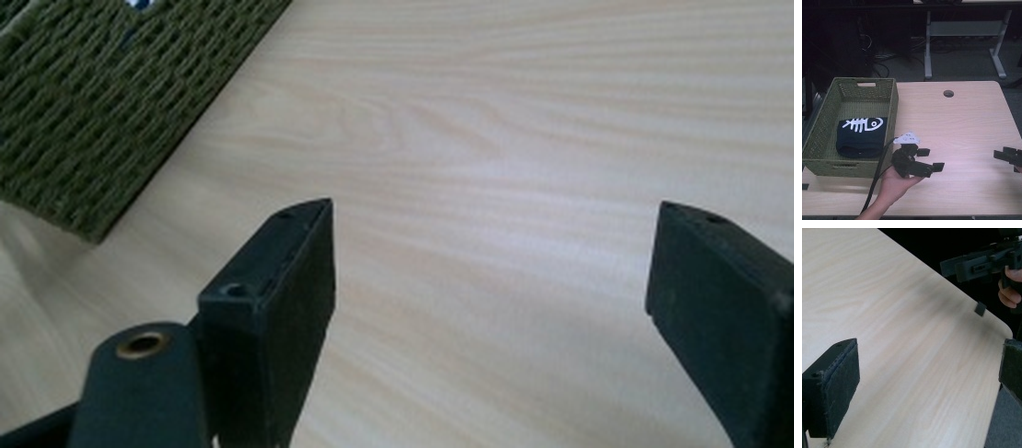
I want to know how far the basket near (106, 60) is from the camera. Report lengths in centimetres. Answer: 36.5
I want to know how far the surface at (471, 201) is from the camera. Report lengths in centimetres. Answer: 22.2
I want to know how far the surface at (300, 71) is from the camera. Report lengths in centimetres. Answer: 36.8
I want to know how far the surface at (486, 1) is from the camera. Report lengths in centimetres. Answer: 29.0
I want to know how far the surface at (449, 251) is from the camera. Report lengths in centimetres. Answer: 21.6
